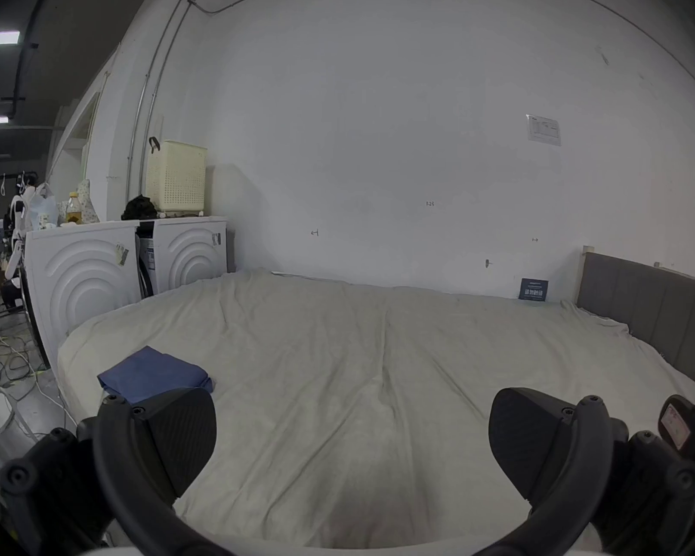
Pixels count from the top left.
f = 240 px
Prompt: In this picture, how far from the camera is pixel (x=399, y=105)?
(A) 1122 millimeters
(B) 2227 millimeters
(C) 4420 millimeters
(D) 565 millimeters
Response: A

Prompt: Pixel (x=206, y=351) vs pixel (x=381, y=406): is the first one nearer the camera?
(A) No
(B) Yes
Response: A

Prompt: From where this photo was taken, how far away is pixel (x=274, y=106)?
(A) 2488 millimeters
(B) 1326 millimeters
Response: B

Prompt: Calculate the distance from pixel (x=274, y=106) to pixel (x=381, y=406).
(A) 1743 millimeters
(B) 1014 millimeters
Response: A

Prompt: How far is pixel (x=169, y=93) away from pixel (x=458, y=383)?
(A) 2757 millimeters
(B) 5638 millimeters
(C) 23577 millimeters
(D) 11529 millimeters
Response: A

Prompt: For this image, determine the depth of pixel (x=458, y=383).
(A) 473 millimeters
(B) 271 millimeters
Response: A

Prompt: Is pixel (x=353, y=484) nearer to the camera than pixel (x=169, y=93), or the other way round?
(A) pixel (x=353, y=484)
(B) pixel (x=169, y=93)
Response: A

